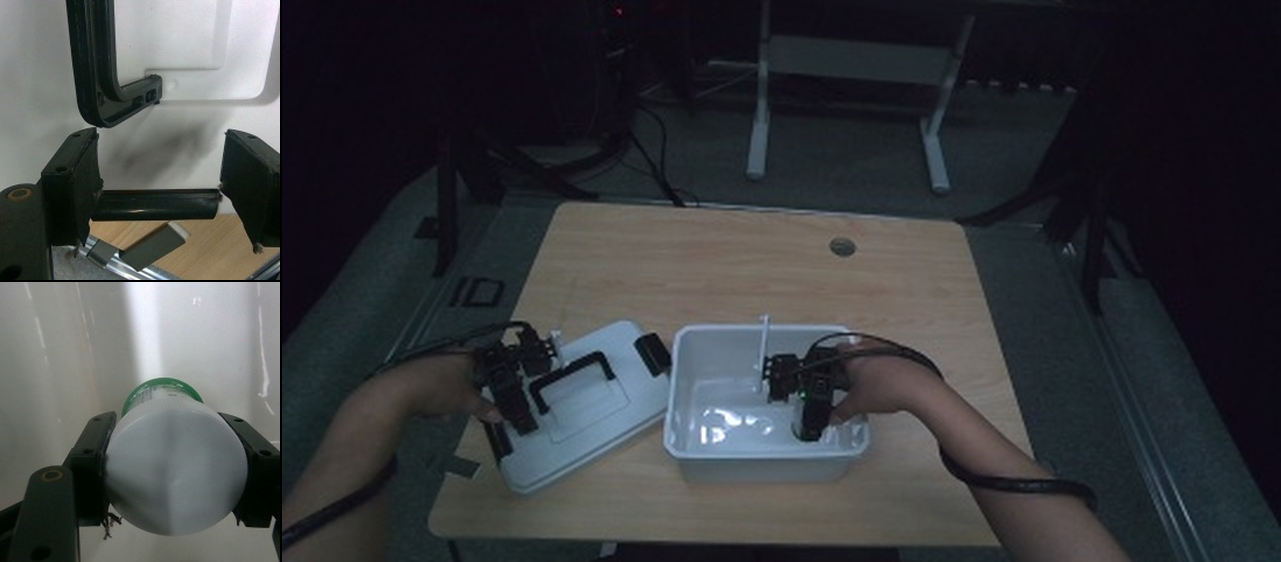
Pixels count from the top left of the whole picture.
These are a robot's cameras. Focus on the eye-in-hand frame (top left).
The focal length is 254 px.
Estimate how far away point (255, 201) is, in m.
0.077
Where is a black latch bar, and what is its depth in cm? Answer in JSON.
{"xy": [153, 205], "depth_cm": 13.1}
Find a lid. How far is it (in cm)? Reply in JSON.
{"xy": [6, 75], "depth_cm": 10.7}
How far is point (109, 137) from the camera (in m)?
0.120
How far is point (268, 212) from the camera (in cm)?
7.2
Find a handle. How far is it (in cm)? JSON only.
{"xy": [93, 88], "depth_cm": 6.8}
